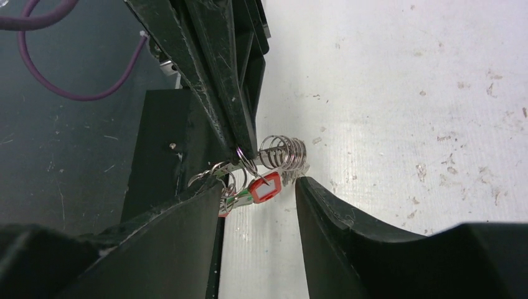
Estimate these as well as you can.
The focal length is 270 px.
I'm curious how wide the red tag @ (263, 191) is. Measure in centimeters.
~1.9 cm
